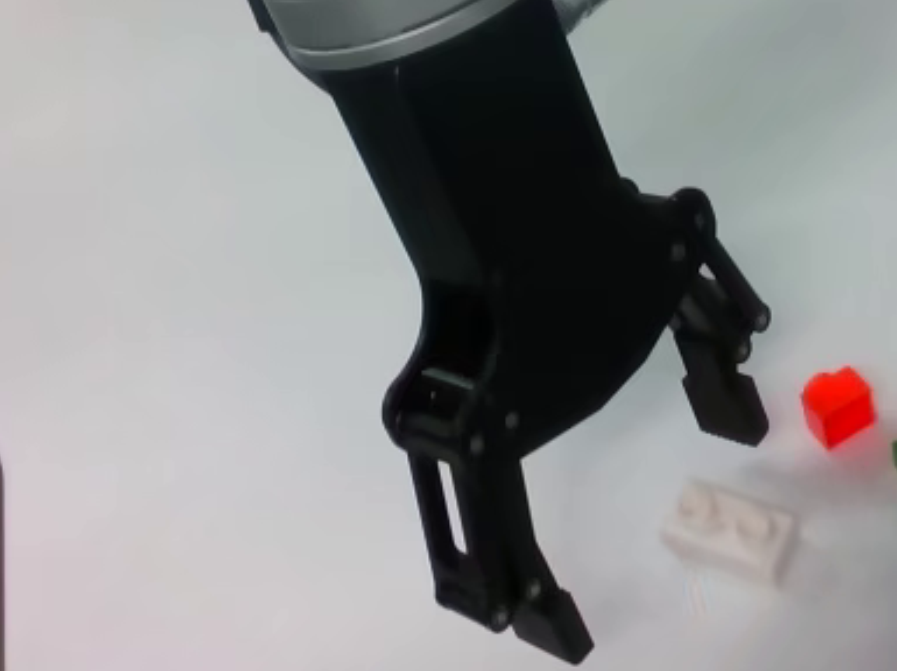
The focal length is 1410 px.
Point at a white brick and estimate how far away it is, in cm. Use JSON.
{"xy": [732, 527], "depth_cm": 36.2}
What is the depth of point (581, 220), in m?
0.270
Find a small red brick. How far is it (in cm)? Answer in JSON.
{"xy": [837, 401], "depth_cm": 36.4}
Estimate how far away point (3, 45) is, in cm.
61.3
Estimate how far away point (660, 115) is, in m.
0.475
